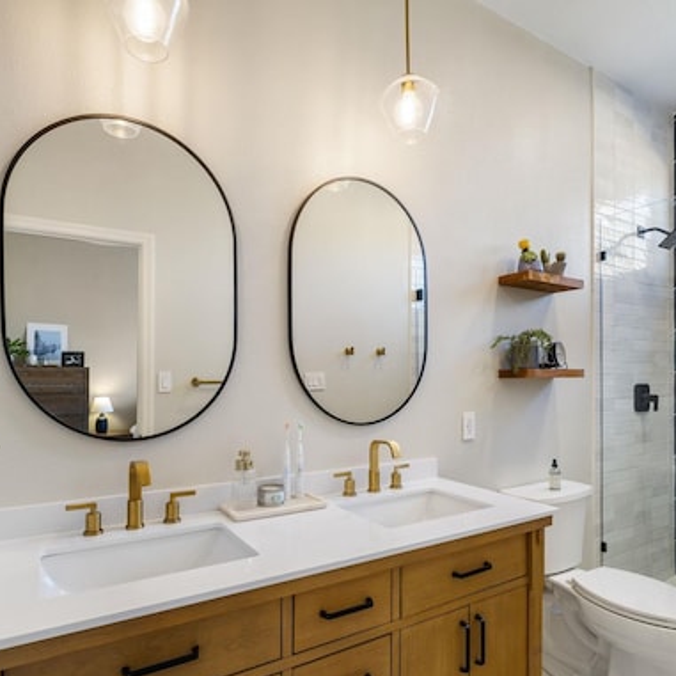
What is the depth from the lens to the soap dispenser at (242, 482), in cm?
161.2
